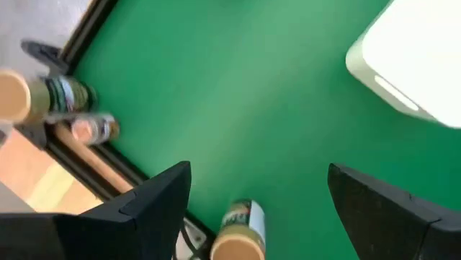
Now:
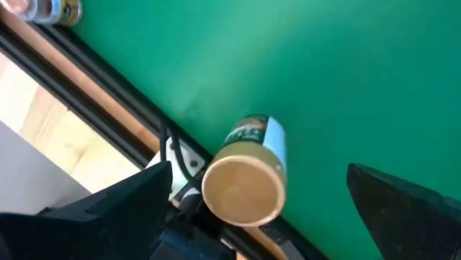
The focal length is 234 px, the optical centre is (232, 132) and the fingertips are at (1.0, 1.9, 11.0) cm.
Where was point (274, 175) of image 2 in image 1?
[258, 247]
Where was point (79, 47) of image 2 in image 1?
[118, 157]
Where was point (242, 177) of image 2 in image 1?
[238, 251]
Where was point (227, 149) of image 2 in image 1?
[227, 231]
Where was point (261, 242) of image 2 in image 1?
out of view
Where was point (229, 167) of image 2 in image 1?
[229, 243]
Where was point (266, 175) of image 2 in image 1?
[253, 248]
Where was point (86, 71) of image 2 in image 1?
[123, 175]
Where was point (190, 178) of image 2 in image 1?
[195, 251]
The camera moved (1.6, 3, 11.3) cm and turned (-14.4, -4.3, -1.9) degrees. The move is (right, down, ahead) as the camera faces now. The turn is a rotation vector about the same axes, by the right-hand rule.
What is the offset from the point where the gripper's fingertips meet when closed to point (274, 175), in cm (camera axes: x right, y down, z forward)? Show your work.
In image 1: (258, 247)
Lens distortion: small
With the camera's turn undone = (258, 247) rotated by (14.4, 4.3, 1.9) degrees = (270, 183)
Parallax in y = 183 - 175 = 8 px, too small to triangulate
Depth by eye ≈ 15.0 cm
Right of the camera = (x - centre x) * depth / focal length = (274 - 232) * 15.0 / 234 = 2.7 cm
Down from the camera = (y - centre y) * depth / focal length = (175 - 132) * 15.0 / 234 = 2.8 cm
Offset = (right, down, depth) - fingertips = (2.7, 2.8, 15.0) - (1.0, 1.9, 11.0) = (1.7, 0.9, 4.0) cm
Would the fingertips close on that exact spot? no
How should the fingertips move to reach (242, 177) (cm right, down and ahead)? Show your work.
In image 1: (238, 251)
Lens distortion: small
With the camera's turn undone = (238, 251) rotated by (14.4, 4.3, 1.9) degrees = (252, 185)
Parallax in x = 252 - 242 = 10 px
Pixels from centre = 252 - 232 = 20 px
Depth = (focal length * move right - pixels from centre * move ahead) / parallax = (234 * 1.6 - 20 * 11.3) / 10 = (374.4 - 226) / 10 = 148.4 / 10 = 14.8 cm
Right of the camera = (x - centre x) * depth / focal length = (242 - 232) * 14.8 / 234 = 0.6 cm
Down from the camera = (y - centre y) * depth / focal length = (177 - 132) * 14.8 / 234 = 2.8 cm
Offset = (right, down, depth) - fingertips = (0.6, 2.8, 14.8) - (1.0, 1.9, 11.0) = (-0.4, 0.9, 3.8) cm
Would the fingertips close on that exact spot? no
